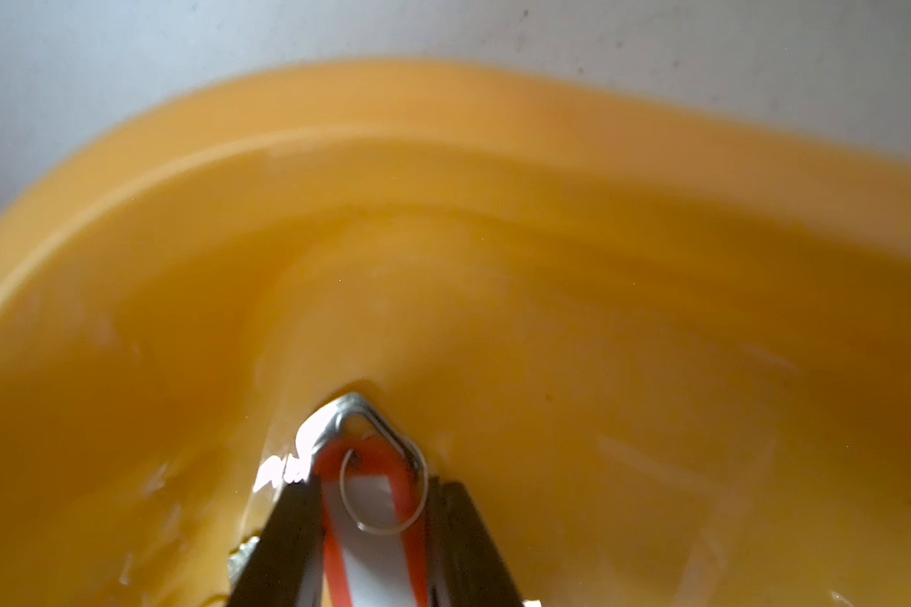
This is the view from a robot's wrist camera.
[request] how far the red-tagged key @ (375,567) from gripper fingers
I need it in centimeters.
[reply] ~1 cm
